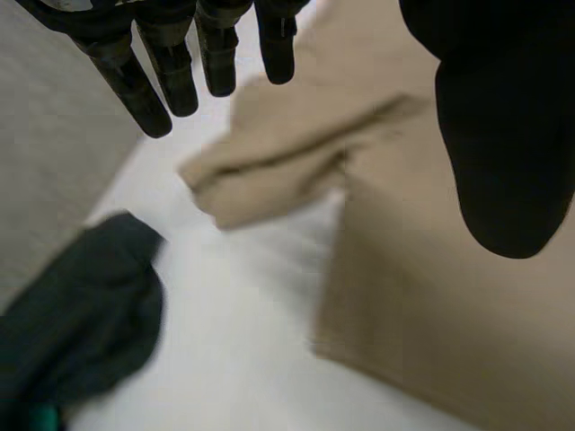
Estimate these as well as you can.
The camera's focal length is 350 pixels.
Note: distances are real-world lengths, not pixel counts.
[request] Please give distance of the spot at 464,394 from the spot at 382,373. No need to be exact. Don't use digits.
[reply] Five centimetres.
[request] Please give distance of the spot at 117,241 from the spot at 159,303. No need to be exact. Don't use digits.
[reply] Eight centimetres.
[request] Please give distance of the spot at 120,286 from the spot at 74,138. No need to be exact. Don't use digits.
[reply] Forty centimetres.
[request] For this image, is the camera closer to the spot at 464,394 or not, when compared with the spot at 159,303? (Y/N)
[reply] Y.
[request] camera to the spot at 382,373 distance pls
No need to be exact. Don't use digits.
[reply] Twenty-one centimetres.
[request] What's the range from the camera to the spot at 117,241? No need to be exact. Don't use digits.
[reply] Thirty-nine centimetres.
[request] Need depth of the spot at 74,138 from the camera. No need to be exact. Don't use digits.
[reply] Sixty-two centimetres.
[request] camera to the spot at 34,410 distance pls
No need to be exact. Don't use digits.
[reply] Thirty-three centimetres.
